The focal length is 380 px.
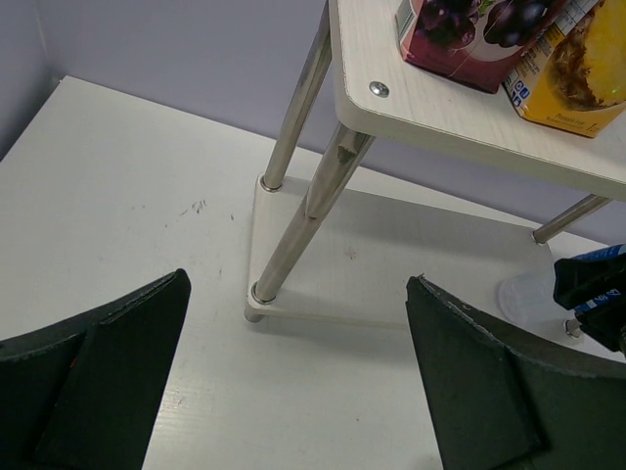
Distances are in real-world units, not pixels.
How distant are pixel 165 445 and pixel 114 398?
34.9 centimetres

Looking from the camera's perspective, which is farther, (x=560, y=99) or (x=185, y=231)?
(x=185, y=231)

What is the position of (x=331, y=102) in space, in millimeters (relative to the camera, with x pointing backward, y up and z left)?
(-584, 206, -30)

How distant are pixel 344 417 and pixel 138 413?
15.48 inches

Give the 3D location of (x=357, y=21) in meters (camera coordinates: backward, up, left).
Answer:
(-0.239, 0.136, -0.029)

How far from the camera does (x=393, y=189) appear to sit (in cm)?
68.2

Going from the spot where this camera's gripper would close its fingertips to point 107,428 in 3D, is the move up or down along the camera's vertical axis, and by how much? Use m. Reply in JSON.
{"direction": "down", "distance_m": 0.029}

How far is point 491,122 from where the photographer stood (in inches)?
9.00

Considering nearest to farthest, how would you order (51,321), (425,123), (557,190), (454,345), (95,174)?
1. (454,345)
2. (425,123)
3. (51,321)
4. (95,174)
5. (557,190)

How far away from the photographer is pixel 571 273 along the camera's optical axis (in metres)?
0.415

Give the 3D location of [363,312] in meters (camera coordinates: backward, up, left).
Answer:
(-0.460, -0.090, -0.062)

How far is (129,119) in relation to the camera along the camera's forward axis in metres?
0.575

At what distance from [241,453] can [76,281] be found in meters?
0.266

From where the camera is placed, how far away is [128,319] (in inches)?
4.02

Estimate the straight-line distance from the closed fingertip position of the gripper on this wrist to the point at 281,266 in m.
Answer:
0.216

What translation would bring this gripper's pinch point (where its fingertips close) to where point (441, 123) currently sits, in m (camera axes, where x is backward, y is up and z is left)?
(-0.062, 0.081, -0.078)

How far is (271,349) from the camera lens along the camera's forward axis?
0.468 metres

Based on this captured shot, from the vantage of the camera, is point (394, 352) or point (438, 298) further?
point (394, 352)

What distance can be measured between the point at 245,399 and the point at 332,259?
191 mm

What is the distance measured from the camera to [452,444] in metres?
0.101

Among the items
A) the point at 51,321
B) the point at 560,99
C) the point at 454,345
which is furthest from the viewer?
the point at 51,321

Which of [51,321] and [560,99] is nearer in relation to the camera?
[560,99]

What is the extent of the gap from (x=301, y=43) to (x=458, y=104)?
1.177ft

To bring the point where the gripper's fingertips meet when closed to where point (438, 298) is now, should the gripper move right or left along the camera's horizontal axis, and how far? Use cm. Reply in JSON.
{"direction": "right", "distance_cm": 4.4}

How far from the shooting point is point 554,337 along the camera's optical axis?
1.773 ft

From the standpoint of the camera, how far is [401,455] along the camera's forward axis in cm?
45.3

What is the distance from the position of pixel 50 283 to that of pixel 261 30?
40.7cm
